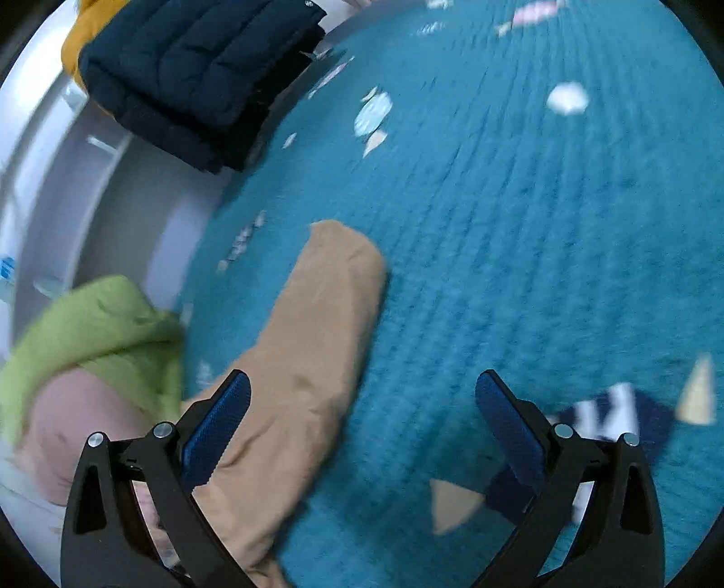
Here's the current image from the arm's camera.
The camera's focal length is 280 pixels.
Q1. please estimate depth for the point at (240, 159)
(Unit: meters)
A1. approximately 0.618 meters

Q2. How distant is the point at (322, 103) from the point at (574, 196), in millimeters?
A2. approximately 547 millimeters

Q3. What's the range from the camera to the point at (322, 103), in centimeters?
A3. approximately 49.1 centimeters

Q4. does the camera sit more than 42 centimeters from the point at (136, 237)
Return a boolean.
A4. true

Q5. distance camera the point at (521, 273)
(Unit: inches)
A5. approximately 5.6 inches

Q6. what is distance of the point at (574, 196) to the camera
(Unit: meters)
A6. approximately 0.127 meters

